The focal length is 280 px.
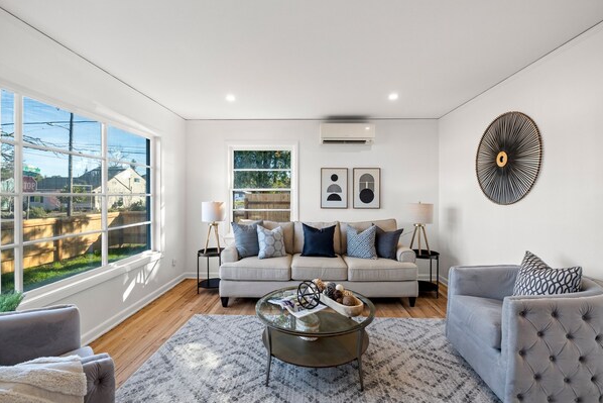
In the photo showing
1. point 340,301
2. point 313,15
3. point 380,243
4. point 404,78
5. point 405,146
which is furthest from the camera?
point 405,146

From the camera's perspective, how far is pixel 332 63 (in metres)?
2.54

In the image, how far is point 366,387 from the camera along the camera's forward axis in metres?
1.95

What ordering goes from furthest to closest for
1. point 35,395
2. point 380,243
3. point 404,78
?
point 380,243 → point 404,78 → point 35,395

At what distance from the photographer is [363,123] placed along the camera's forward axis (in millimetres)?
4150

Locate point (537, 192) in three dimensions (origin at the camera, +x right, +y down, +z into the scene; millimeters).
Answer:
(2139, -82, 2489)

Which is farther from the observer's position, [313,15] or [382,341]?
[382,341]

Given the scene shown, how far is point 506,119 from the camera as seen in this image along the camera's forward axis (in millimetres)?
2847

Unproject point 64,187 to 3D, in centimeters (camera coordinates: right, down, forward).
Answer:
(-212, -13, 250)

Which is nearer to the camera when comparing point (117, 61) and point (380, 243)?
point (117, 61)

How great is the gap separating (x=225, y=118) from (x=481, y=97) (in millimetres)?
3526

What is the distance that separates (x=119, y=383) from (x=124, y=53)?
2606mm

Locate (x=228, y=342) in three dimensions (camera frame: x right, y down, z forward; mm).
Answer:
(-662, 1281, 2538)

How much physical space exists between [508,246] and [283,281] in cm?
245

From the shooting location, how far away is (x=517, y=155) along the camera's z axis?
269 centimetres

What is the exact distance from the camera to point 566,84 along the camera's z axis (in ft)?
7.26

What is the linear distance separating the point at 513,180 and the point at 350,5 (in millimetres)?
2313

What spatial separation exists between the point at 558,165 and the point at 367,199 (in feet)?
7.85

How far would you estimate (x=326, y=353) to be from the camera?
2012 mm

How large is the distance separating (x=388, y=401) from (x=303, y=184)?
312 centimetres

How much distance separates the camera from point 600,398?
1.64 metres

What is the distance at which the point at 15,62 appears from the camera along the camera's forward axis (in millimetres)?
1981

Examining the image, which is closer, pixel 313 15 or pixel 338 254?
pixel 313 15
